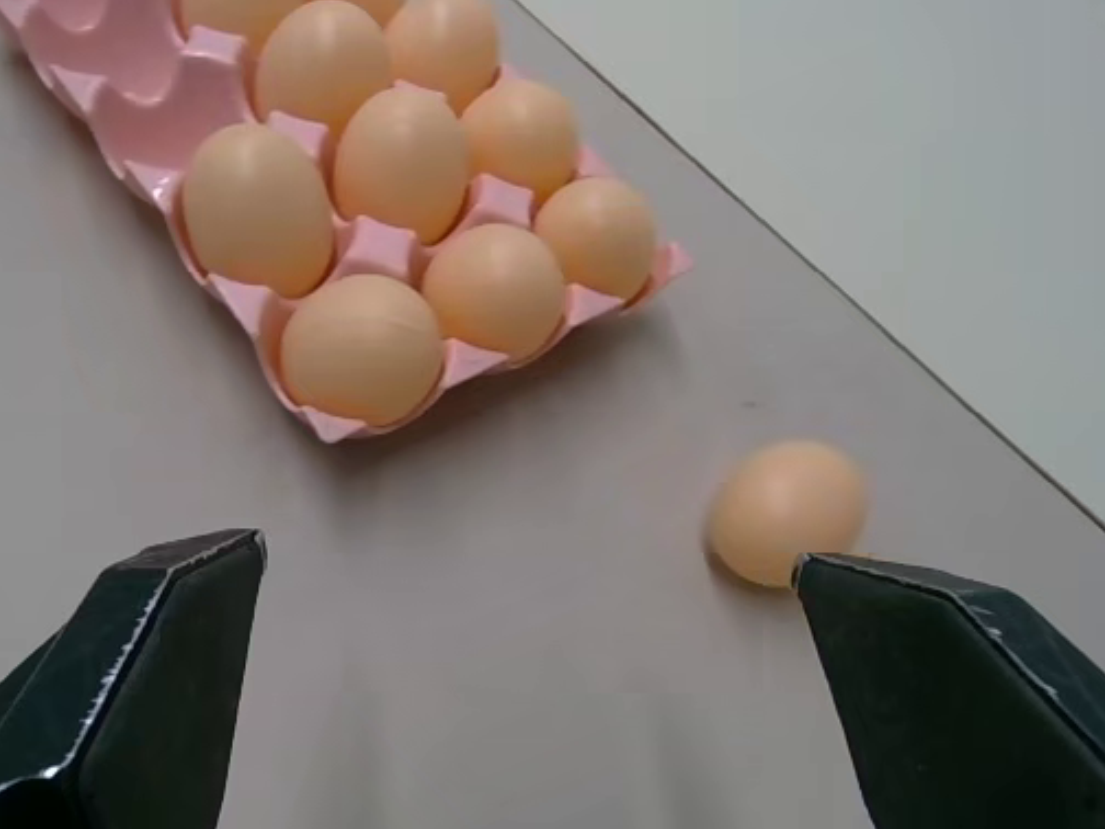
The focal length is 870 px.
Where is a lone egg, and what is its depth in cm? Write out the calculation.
Position in the image: (788, 512)
Edge pixels: (711, 555), (859, 468)
Apparent size = √((859 − 711)² + (555 − 468)²) = 172 px
Physical size ≈ 4.5 cm
Distance = focal length × physical size / apparent size = 870 × 4.5 / 172 = 22.8 cm
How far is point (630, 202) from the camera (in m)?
0.257
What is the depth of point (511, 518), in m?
0.238
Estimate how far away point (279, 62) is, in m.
0.263
